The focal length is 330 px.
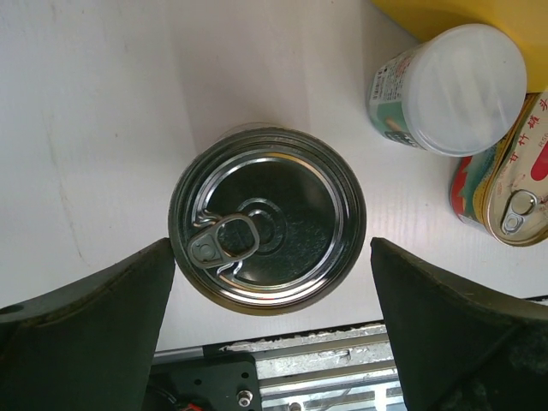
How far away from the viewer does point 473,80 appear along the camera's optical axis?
0.17 metres

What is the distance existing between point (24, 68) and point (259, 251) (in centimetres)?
20.5

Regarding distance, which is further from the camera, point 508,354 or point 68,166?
point 68,166

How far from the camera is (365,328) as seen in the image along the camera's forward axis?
291 millimetres

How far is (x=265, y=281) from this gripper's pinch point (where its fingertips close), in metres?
0.02

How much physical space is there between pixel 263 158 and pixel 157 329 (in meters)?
0.08

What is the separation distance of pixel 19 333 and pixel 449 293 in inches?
3.72

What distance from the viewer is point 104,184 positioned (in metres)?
0.24

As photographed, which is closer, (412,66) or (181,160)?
(412,66)

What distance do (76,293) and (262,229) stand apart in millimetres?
77

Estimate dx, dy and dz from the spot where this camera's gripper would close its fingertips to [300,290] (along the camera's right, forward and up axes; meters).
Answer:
(0.013, 0.003, -0.020)

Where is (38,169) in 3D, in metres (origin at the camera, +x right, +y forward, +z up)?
(-0.169, 0.234, 0.026)

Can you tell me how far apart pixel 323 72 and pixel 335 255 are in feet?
0.47

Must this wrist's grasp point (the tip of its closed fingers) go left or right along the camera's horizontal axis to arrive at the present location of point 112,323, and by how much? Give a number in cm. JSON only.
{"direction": "left", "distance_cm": 4.4}

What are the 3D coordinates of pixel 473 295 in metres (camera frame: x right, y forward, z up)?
(0.050, 0.083, -0.023)

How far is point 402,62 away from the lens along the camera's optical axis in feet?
0.62

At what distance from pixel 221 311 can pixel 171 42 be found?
205 mm

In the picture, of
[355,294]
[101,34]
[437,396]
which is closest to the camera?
[437,396]

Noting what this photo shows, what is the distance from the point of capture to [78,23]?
0.21 meters

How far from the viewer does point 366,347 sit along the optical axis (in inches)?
11.63

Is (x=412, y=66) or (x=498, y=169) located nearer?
(x=412, y=66)

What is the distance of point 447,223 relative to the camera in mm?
271

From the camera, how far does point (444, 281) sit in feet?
0.31

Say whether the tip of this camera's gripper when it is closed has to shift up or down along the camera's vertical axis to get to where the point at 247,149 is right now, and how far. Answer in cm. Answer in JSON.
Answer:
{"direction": "up", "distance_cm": 4.1}

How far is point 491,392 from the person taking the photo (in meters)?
0.07

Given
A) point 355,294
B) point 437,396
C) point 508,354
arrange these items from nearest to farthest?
point 508,354, point 437,396, point 355,294

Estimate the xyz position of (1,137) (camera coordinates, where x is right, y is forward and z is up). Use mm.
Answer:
(-190, 227, 47)
